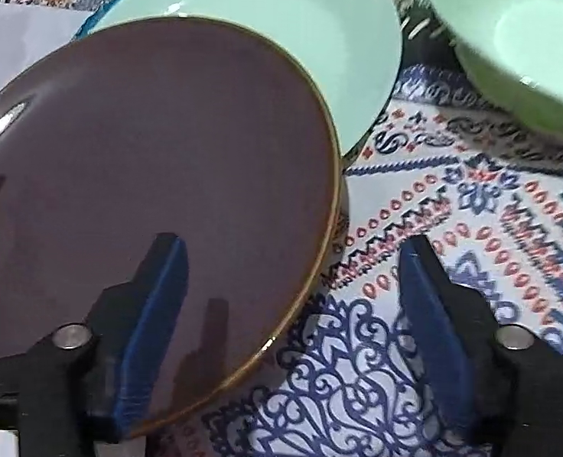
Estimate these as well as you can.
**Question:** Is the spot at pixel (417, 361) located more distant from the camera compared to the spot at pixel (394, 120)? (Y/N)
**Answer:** N

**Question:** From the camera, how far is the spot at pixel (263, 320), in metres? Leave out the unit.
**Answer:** 0.140

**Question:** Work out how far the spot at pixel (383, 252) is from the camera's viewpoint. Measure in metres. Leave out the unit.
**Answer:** 0.157

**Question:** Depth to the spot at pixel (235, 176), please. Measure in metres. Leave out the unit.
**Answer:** 0.173

